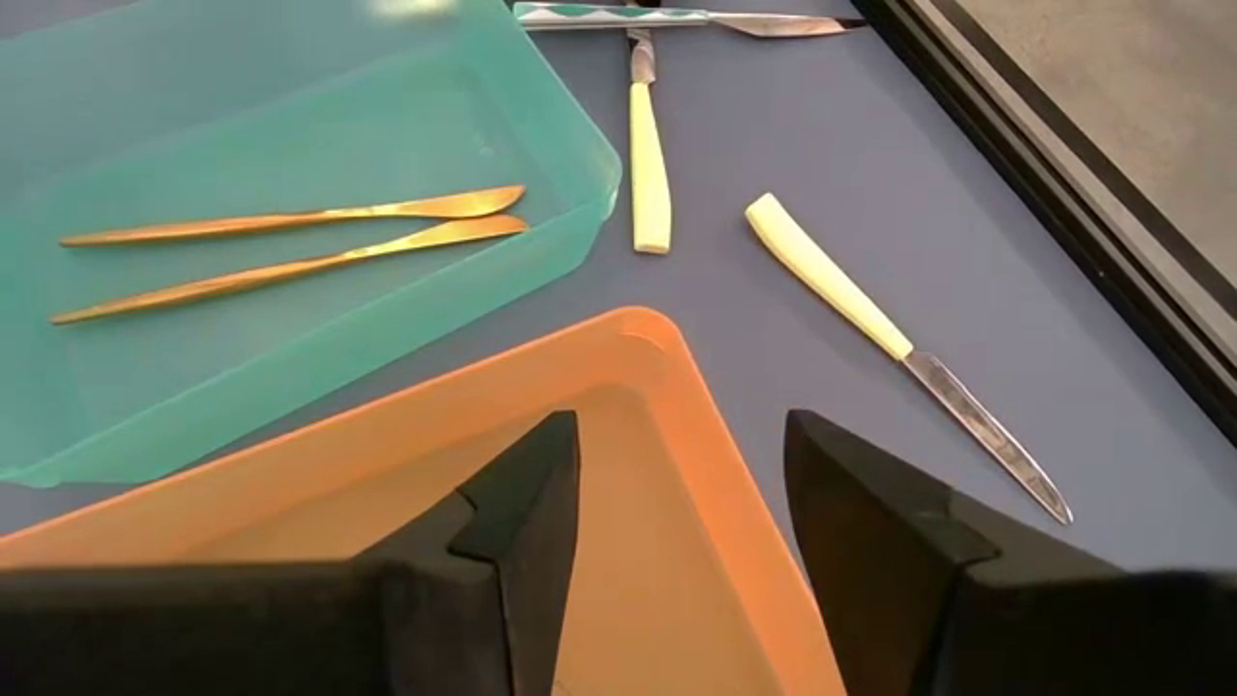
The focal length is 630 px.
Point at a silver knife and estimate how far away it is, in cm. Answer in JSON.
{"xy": [779, 231], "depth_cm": 32.7}
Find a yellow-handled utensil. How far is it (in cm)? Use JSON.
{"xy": [460, 231], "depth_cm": 31.6}
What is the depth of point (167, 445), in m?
0.244
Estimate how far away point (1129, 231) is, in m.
0.348
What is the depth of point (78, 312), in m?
0.278
